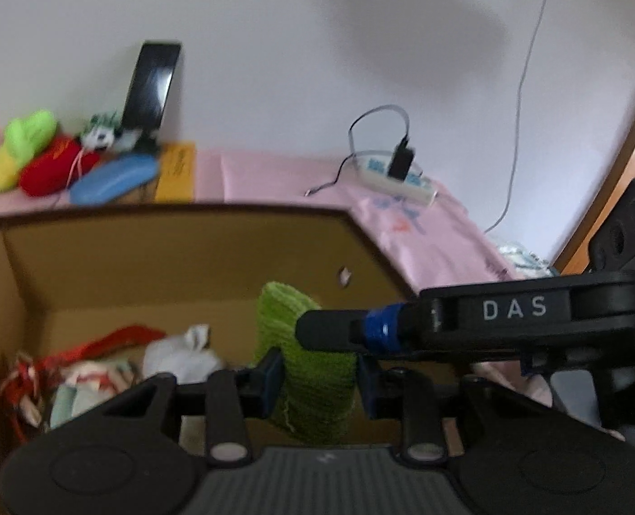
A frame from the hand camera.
Prompt: Is a green knitted cloth visible? Return a boolean.
Response: True

Prompt: From this vantage point, how far off is the power strip, in millimetres? Digits only.
Response: 636

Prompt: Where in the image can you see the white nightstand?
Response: Not in the image.

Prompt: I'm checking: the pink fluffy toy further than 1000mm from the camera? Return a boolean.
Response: Not in the image.

Prompt: How far is the point at [67, 182] located from the point at [531, 98], in millimetres? Digits only.
Response: 1043

Prompt: At which pixel can you see an open cardboard box, and how far away, in millimetres?
Response: [174, 253], 260mm

Prompt: distance camera the pink sheet at [409, 244]
(in millimetres) Digits only.
Response: 505

